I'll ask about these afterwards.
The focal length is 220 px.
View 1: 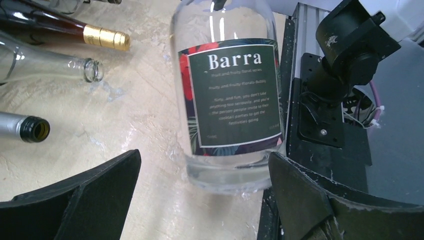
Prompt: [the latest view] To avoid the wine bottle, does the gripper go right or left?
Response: right

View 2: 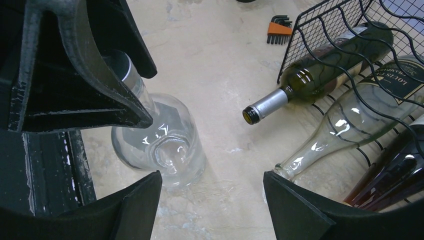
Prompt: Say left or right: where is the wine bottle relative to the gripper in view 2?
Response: right

